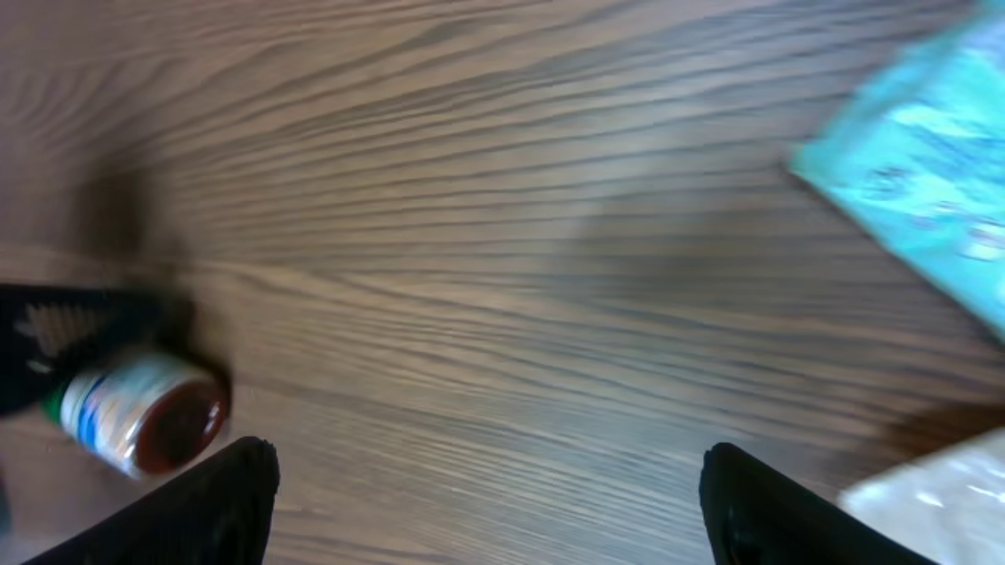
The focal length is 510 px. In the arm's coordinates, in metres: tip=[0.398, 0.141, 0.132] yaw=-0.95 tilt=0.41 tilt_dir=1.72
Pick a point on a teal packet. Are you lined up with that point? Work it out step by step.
Teal packet: at (902, 162)
Going straight down, the gripper lands at: (616, 290)
Gap right in the picture ~ 0.086 m
Gap up in the picture ~ 0.055 m
Picture right, in the arm's axes = (cos(yaw), sin(yaw)) = (cos(-0.95), sin(-0.95)) = (0.582, -0.813)
Picture up, in the arm's axes = (-sin(yaw), cos(yaw)) = (0.813, 0.582)
Move = gap right * picture right + gap up * picture up = 0.086 * (0.582, -0.813) + 0.055 * (0.813, 0.582) = (0.095, -0.038) m
Target = tip + move = (0.398, 0.141) + (0.095, -0.038) = (0.493, 0.103) m
Length of the move = sqrt(0.095**2 + (-0.038)**2) = 0.102 m
Lined up (within 0.02 m)? 0.102 >= 0.02, so no
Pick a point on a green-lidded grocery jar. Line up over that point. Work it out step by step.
Green-lidded grocery jar: at (142, 408)
Going straight down, the gripper lands at: (616, 290)
Gap right in the picture ~ -0.249 m
Gap up in the picture ~ -0.084 m
Picture right, in the arm's axes = (cos(yaw), sin(yaw)) = (cos(-0.95), sin(-0.95)) = (0.582, -0.813)
Picture up, in the arm's axes = (-sin(yaw), cos(yaw)) = (0.813, 0.582)
Move = gap right * picture right + gap up * picture up = -0.249 * (0.582, -0.813) + (-0.084) * (0.813, 0.582) = (-0.213, 0.154) m
Target = tip + move = (0.398, 0.141) + (-0.213, 0.154) = (0.185, 0.295) m
Length of the move = sqrt((-0.213)**2 + 0.154**2) = 0.263 m
Lined up before moving (within 0.02 m)? 0.263 >= 0.02, so no
